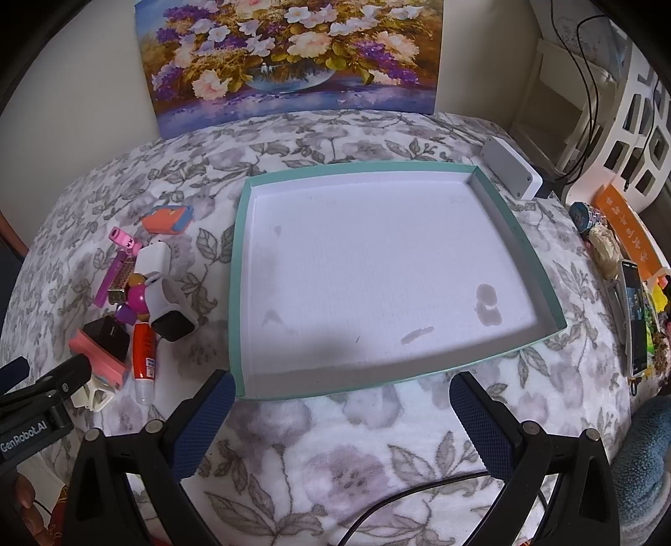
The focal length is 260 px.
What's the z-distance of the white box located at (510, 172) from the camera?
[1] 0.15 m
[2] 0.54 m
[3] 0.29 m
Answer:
3
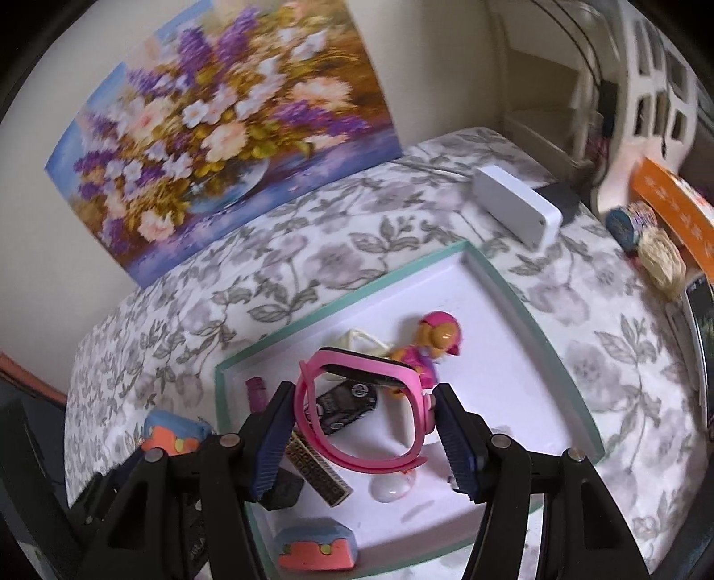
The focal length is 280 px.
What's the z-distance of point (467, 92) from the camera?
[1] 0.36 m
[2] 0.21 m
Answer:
1
